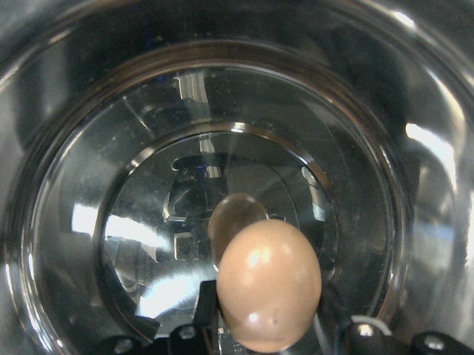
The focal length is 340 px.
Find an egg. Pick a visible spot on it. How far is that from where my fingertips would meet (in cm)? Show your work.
Where the fingertips would meet: at (265, 301), depth ≈ 16.0 cm
Egg: at (269, 277), depth ≈ 12.6 cm
Ahead = object depth - fingertip depth = 12.6 - 16.0 = -3.4 cm
Right of the fingertips ≈ -0.1 cm
Down from the fingertips ≈ -2.1 cm
Total distance = sqrt(ahead^2 + right^2 + down^2) = sqrt((-3.4)^2 + (-0.1)^2 + (-2.1)^2) = 4.0 cm
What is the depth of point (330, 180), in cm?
18.6
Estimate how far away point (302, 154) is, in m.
0.182
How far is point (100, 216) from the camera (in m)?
0.173
